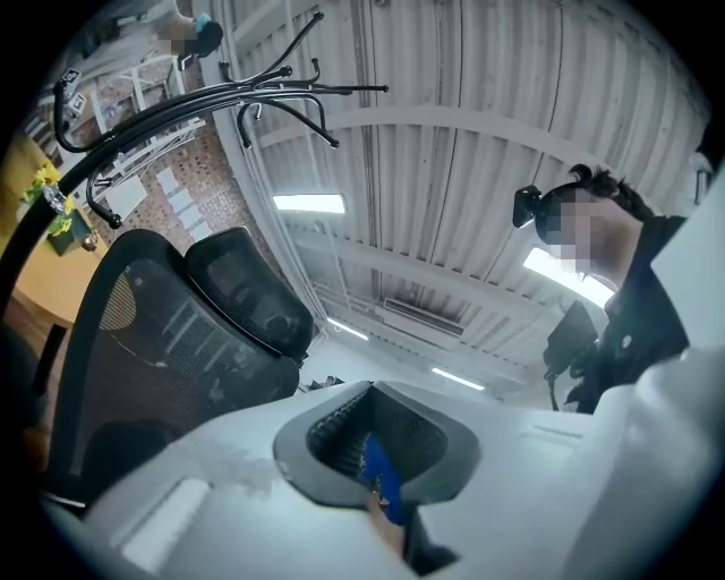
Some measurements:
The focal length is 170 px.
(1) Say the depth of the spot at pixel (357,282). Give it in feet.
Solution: around 9.7 ft
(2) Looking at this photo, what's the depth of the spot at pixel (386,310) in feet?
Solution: around 8.8 ft
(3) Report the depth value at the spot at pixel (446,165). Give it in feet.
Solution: around 4.0 ft
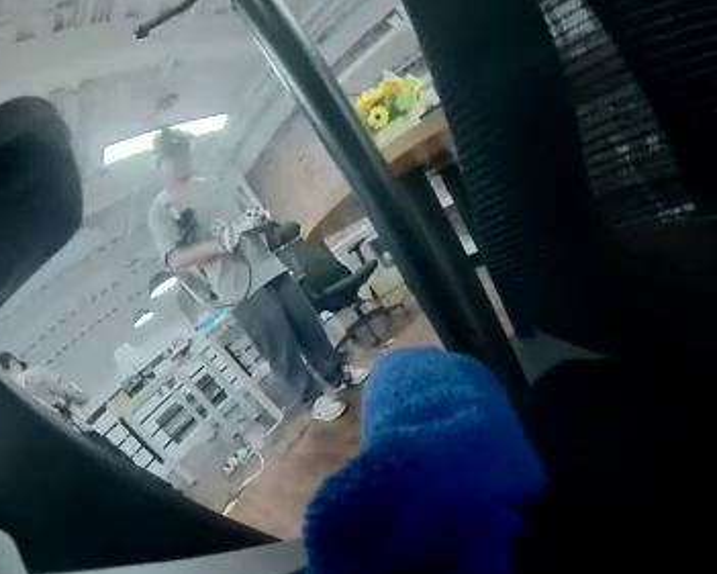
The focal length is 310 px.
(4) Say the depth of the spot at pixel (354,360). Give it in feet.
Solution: around 6.5 ft
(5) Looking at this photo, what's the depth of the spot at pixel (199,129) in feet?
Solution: around 9.2 ft
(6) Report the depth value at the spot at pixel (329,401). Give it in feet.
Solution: around 5.2 ft
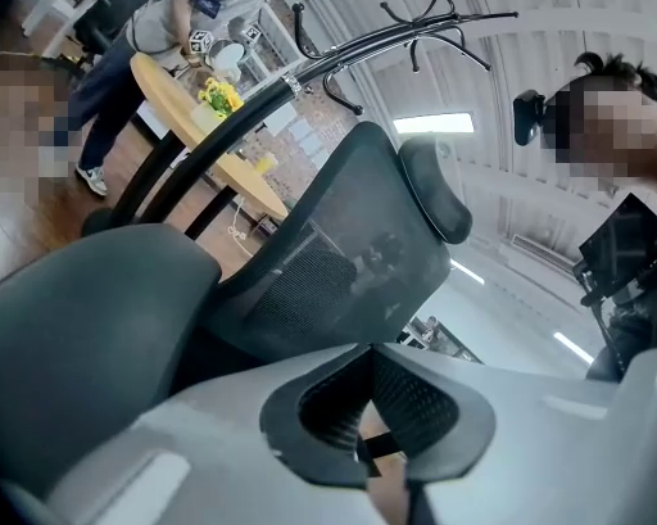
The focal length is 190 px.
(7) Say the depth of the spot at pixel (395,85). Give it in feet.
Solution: around 5.8 ft
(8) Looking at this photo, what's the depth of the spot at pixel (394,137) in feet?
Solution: around 7.7 ft
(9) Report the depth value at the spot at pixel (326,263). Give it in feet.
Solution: around 1.2 ft
